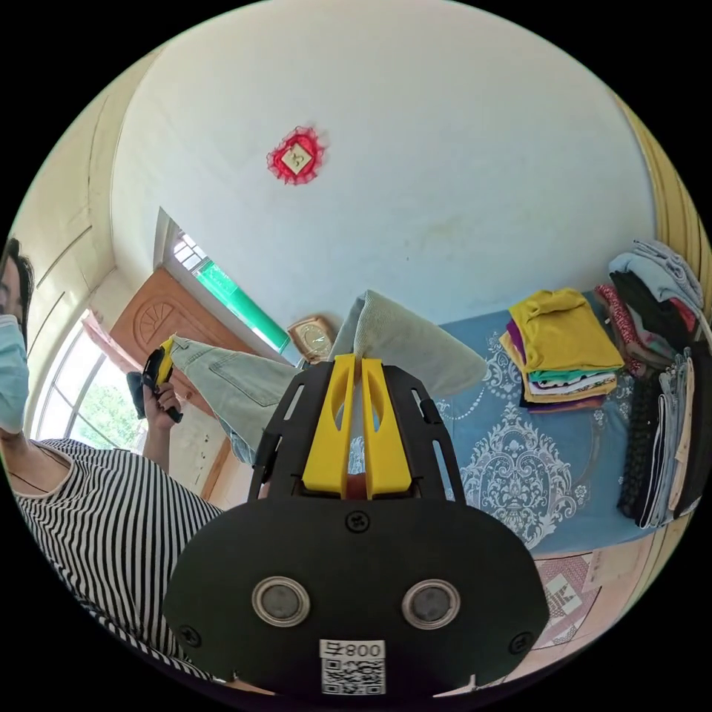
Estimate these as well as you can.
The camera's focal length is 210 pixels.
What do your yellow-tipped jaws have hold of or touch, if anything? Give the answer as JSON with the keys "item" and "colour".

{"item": "a denim garment that looks like a pair of jeans", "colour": "pale, washed-out blue-green"}

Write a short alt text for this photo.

Folding clothes with handheld grippers

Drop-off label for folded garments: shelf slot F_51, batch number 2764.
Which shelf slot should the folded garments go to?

The folded garments should go to shelf slot F_51.

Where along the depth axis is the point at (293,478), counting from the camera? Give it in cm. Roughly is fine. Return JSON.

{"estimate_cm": 6}

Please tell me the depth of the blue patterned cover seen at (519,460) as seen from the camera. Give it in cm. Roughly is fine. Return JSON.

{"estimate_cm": 51}

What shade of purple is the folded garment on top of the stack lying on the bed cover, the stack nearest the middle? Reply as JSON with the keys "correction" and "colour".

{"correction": "The garment on top of that stack is not purple", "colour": "mustard yellow"}

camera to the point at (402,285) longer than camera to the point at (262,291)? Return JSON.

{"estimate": false}

